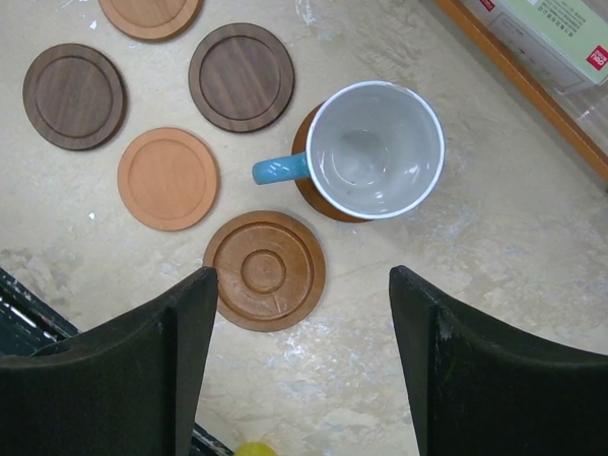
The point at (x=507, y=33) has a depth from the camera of 30.1cm.
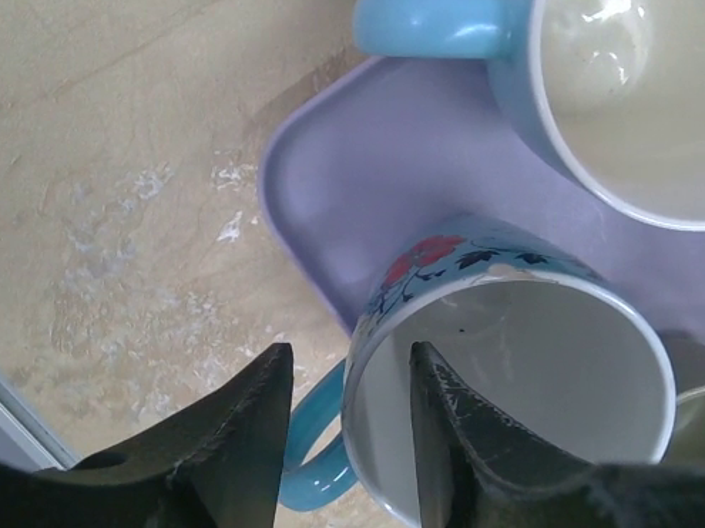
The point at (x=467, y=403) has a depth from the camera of 9.9cm.
